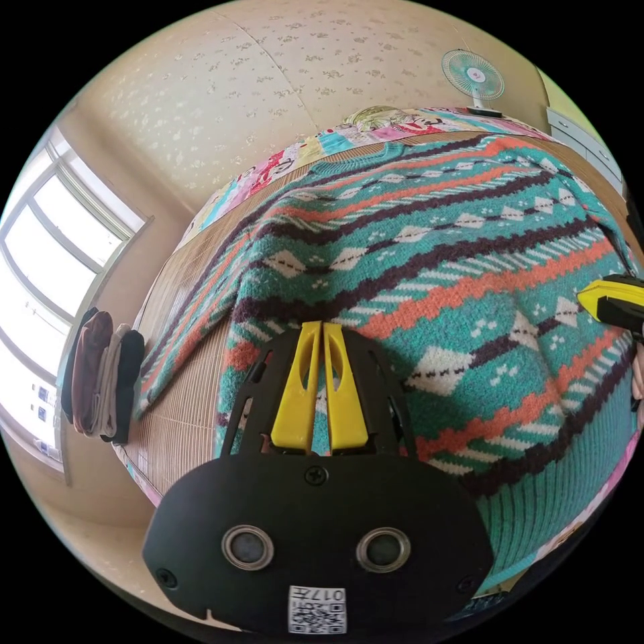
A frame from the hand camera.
Query: I need to know: is the spot at 359,167 nearer the camera than the spot at 481,334 is?
Result: No
Query: Camera-to-spot at 235,286 range (mm)? Reply in plain English.
Result: It's roughly 253 mm from the lens.
Query: What's the z-distance of the spot at 176,306 from the camera (mm)? Reply in plain English.
Result: Estimated at 449 mm.
Query: Which is nearest the camera out of the spot at 386,316 and the spot at 318,222? Reply in plain English.
Result: It's the spot at 386,316.
